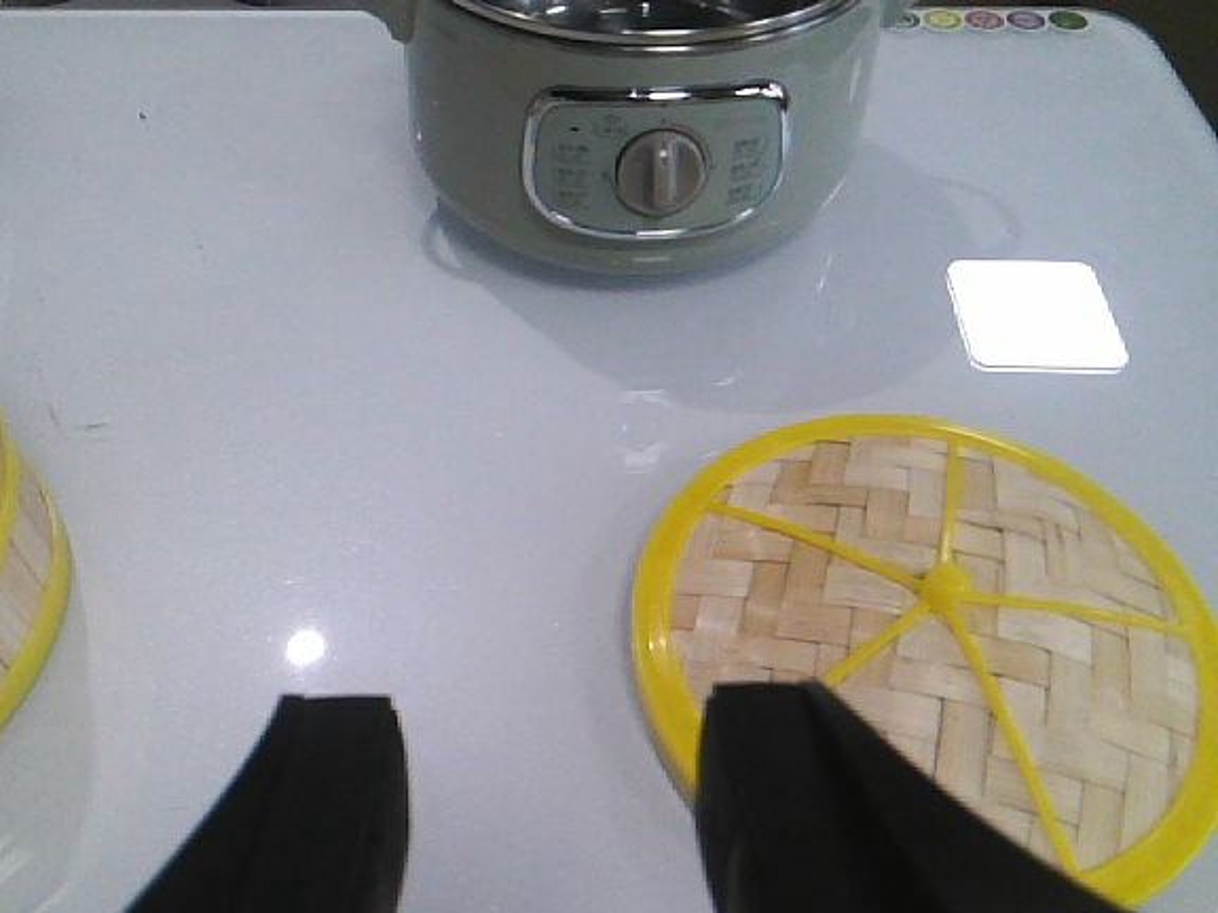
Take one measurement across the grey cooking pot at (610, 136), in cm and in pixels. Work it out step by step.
Physical size ≈ 22.5 cm
Edges: (415, 137), (857, 137)
Size in the image = 857 − 415 = 442 px
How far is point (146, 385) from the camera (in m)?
0.514
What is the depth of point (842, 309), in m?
0.542
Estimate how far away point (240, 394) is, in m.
0.510
